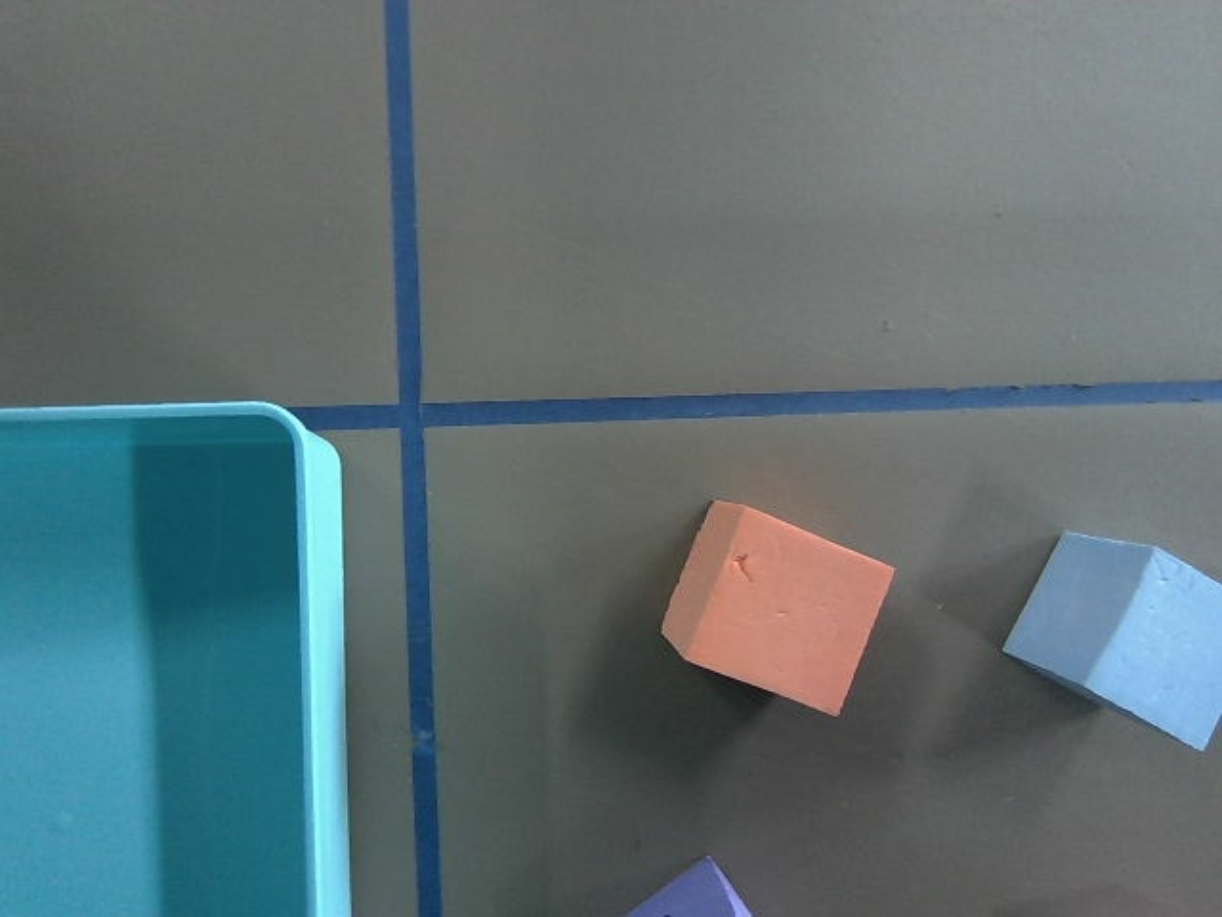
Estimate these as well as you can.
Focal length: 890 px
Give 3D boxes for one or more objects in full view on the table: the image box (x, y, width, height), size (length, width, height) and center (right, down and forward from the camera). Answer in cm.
orange cube: [663, 501, 231, 213], [6.6, 6.0, 5.8], [6.1, 5.6, 35.6] cm

